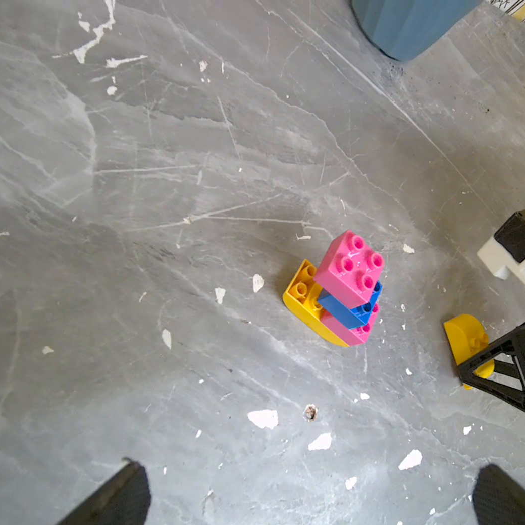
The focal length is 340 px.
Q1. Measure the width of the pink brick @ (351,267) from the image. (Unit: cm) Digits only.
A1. 3.3

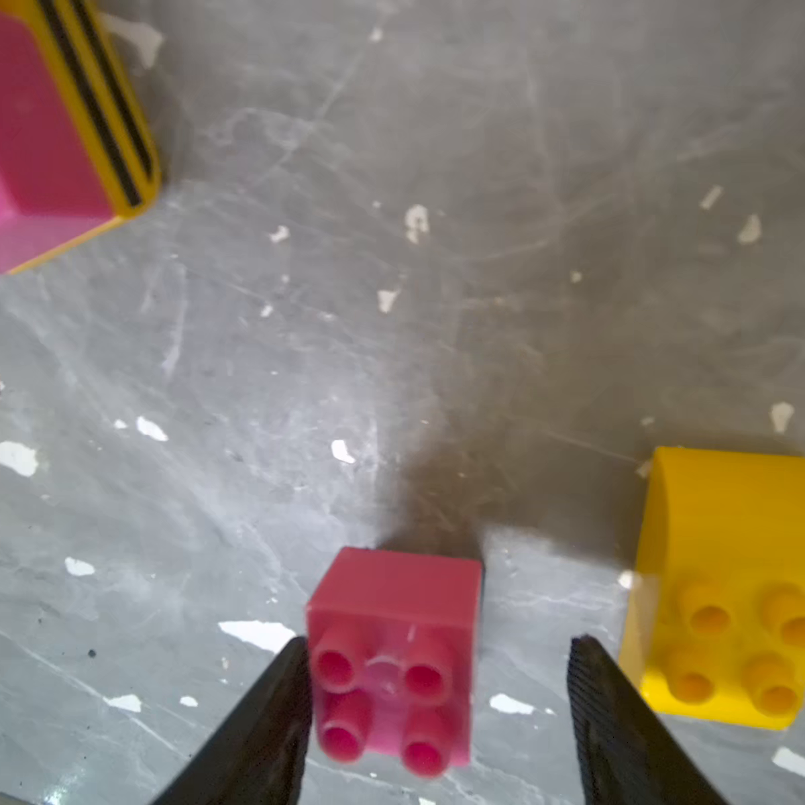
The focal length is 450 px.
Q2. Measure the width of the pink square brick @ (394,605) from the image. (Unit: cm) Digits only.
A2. 3.2

